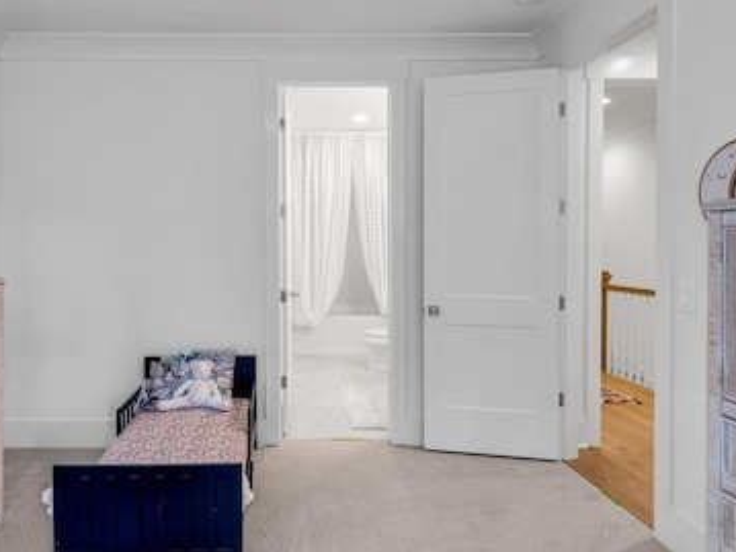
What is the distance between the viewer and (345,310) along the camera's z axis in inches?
263

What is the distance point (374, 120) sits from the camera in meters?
6.21

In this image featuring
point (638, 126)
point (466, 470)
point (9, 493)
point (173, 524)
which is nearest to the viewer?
point (173, 524)

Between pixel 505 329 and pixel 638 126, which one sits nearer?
pixel 505 329

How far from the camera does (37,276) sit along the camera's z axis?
3.48 m

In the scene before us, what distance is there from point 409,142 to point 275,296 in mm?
1317

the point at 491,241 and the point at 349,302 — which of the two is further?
the point at 349,302

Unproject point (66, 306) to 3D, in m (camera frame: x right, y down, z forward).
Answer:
(-1.97, 0.20, 3.53)

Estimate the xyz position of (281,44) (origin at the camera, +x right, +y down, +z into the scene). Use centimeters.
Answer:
(-56, -149, 356)

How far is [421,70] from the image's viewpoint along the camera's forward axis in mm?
3748

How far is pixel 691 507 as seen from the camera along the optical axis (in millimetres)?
2681

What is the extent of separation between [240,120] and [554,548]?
286 cm

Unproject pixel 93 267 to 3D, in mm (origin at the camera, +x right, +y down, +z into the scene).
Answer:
(-1802, -54, 3548)

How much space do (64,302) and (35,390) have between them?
0.60m

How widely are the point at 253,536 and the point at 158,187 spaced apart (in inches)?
84.7

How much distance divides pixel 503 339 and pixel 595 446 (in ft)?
3.16

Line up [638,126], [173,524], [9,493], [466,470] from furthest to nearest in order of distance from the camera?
[638,126], [466,470], [9,493], [173,524]

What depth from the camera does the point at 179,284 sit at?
144 inches

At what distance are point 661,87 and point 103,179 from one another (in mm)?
3110

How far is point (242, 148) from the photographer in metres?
3.63

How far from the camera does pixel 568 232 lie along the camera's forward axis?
142 inches

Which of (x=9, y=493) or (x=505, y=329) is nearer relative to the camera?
(x=9, y=493)

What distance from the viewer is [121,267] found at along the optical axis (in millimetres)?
3578
